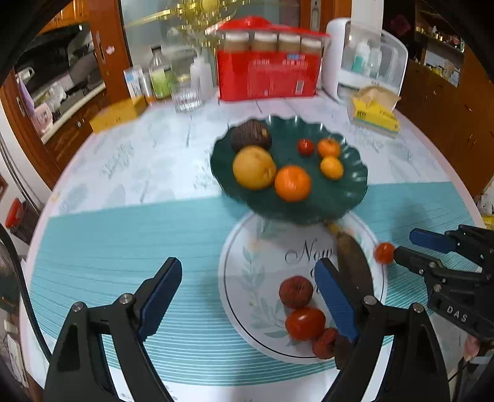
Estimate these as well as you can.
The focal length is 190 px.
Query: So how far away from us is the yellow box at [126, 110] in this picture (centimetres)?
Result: 41.6 cm.
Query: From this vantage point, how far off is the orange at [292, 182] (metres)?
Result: 0.216 m.
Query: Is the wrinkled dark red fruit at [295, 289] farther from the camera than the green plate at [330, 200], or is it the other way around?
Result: The green plate.
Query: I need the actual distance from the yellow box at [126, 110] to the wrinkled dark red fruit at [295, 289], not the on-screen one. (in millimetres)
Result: 592 mm.
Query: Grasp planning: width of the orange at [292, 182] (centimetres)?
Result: 4.5 cm.
